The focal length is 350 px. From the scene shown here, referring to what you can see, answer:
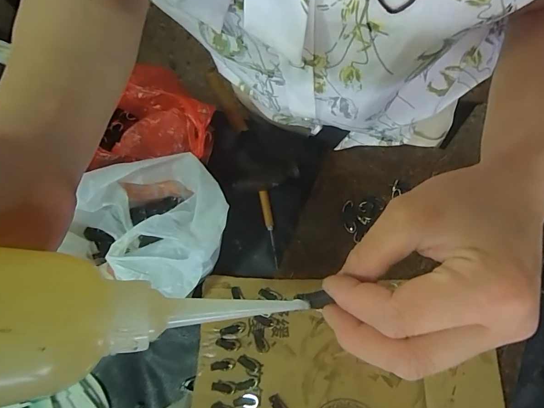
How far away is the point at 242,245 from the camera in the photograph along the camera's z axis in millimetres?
490

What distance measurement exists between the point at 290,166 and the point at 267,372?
0.267 metres

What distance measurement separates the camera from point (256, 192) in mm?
508

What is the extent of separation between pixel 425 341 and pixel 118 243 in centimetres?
37.4

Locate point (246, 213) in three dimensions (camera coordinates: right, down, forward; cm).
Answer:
(-3.6, 1.4, 50.6)

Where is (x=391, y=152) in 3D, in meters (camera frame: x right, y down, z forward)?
(0.169, -0.072, 0.482)

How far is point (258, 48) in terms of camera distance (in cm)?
24.2

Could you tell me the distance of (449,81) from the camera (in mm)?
320

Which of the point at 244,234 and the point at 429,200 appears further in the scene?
the point at 244,234

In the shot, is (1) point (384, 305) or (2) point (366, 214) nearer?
(1) point (384, 305)

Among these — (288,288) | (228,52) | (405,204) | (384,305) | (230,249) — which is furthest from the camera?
(230,249)

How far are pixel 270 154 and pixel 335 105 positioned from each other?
22.7 cm

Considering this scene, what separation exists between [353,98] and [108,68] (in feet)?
0.591

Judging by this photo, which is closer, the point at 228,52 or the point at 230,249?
the point at 228,52

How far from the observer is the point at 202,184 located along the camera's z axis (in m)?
0.433

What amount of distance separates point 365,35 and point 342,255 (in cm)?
29.3

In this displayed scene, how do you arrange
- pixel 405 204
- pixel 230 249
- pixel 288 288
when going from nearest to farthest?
pixel 405 204
pixel 288 288
pixel 230 249

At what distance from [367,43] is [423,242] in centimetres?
12.6

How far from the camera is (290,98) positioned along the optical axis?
29.0cm

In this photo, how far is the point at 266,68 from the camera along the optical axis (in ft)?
0.862

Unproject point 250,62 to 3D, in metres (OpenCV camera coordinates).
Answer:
(-0.015, -0.103, 0.260)

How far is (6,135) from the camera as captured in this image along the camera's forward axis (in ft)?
0.609

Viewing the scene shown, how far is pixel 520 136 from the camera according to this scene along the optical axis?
17.3 cm
